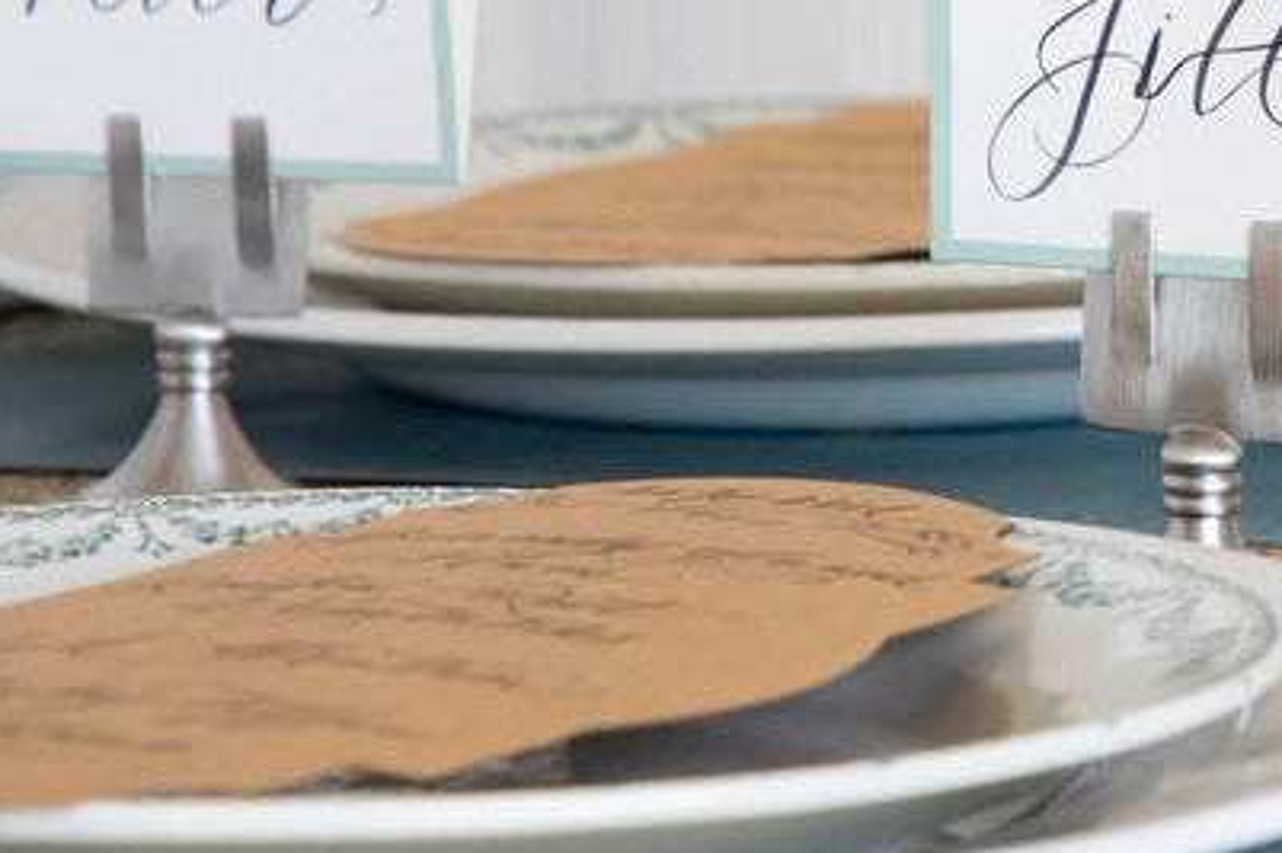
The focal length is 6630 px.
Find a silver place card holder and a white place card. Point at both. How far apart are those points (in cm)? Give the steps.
Silver place card holder: at (193, 298), depth ~ 108.1 cm
White place card: at (1210, 52), depth ~ 96.3 cm
Gap across the image ~ 16.8 cm
Depth gap = 108.1 - 96.3 = 11.8 cm
Total distance = sqrt(gap across the image**2 + depth gap**2) = sqrt(16.8**2 + 11.8**2) = 20.5 cm
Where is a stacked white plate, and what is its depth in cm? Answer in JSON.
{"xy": [797, 311], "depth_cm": 113.3}
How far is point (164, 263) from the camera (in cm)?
108.3
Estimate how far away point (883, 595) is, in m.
0.846
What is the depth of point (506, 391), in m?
1.144
